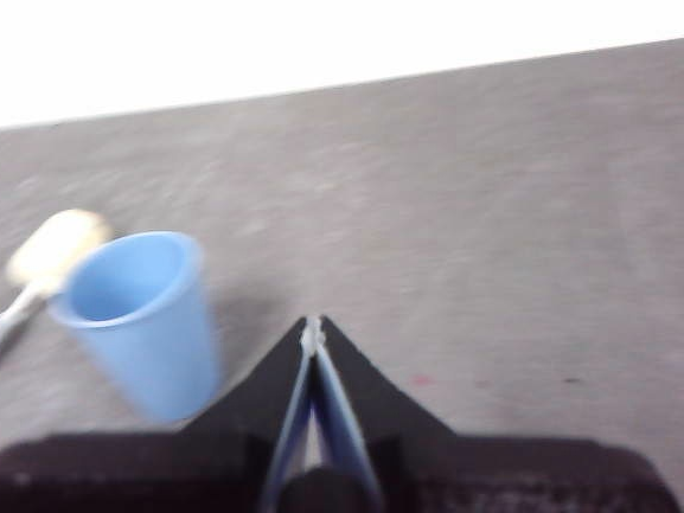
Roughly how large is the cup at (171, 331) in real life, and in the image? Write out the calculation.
Physical size: about 11.9 cm
Opposite edges: (98, 249), (218, 384)
Apparent size = sqrt((218 - 98)^2 + (384 - 249)^2) = 181 px
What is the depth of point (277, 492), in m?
0.080
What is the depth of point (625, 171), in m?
0.481
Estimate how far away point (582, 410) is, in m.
0.306
